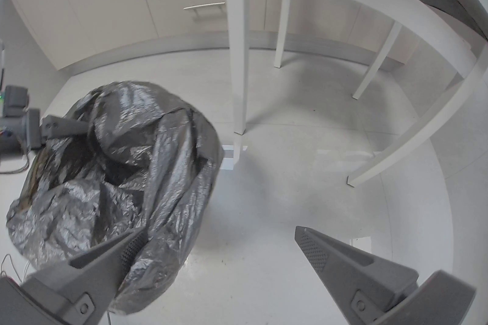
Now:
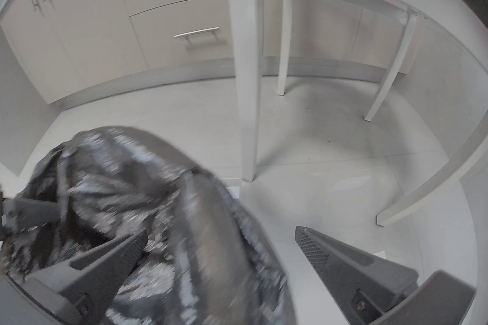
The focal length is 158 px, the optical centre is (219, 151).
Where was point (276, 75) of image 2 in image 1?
[274, 48]
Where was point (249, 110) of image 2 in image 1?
[239, 71]
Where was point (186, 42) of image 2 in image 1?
[194, 14]
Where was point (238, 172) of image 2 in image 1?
[231, 127]
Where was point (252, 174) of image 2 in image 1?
[242, 128]
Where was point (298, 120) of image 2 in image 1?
[289, 90]
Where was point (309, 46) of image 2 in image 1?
[308, 25]
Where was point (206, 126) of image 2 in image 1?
[207, 89]
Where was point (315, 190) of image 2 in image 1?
[295, 147]
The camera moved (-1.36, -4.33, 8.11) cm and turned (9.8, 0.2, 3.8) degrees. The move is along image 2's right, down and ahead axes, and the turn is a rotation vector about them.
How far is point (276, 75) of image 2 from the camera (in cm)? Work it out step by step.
In image 1: (274, 48)
Lens distortion: too large to triangulate
Estimated depth ≈ 62.8 cm
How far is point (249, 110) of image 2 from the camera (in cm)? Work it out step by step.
In image 1: (239, 71)
Lens distortion: too large to triangulate
Estimated depth ≈ 20.0 cm
